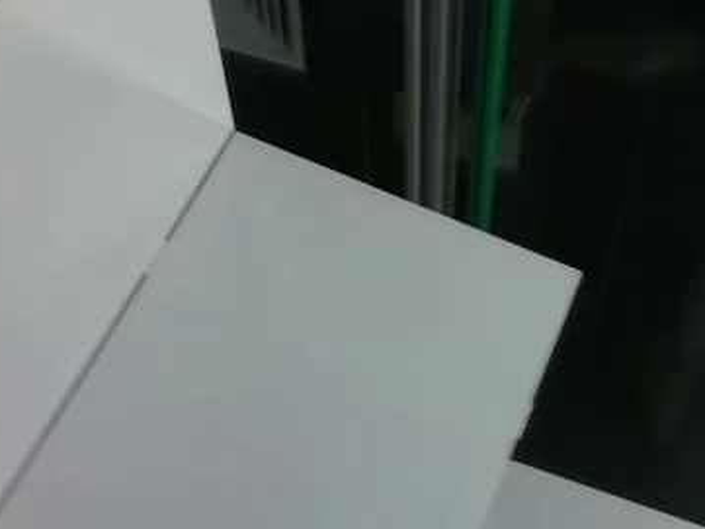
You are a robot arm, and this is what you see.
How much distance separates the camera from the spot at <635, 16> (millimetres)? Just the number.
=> 3534
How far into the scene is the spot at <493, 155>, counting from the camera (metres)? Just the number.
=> 3.954
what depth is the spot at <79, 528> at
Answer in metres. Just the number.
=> 0.949
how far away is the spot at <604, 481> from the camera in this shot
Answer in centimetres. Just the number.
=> 518.4
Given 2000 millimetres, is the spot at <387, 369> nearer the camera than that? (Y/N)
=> Y.
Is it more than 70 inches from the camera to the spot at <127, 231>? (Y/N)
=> N.
